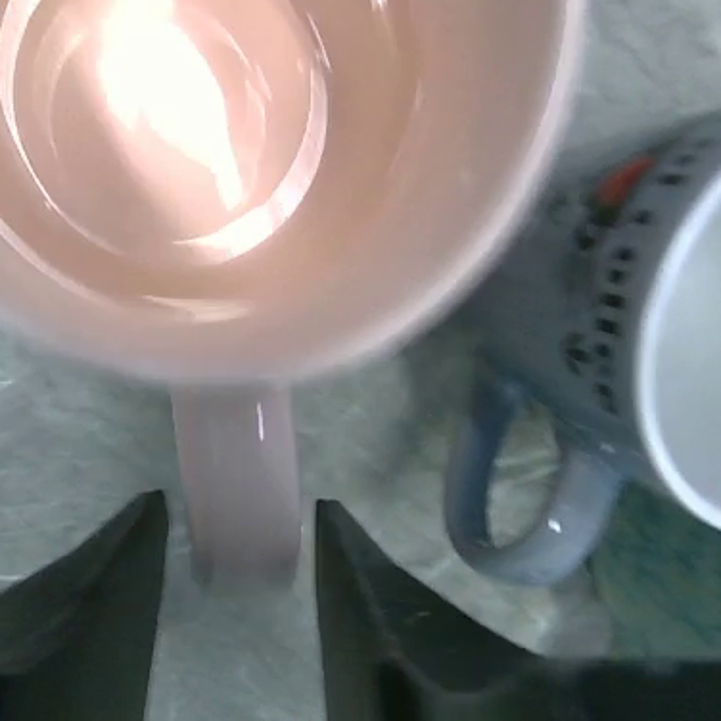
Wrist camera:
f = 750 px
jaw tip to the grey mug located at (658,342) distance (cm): 8.0
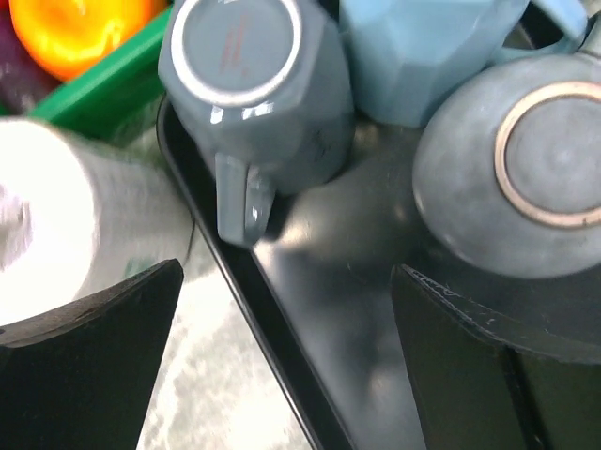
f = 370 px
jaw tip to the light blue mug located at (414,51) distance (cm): 10.2
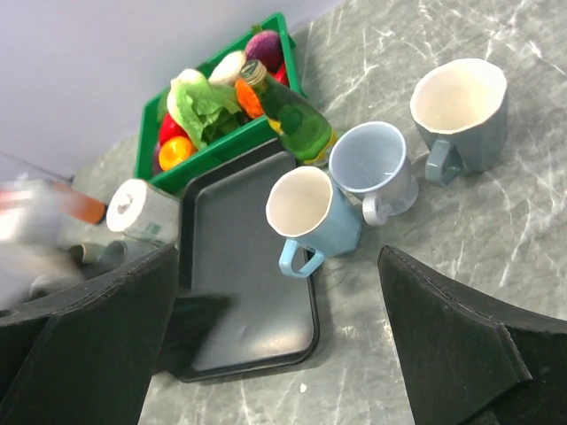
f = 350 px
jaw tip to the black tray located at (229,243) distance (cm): 42.3
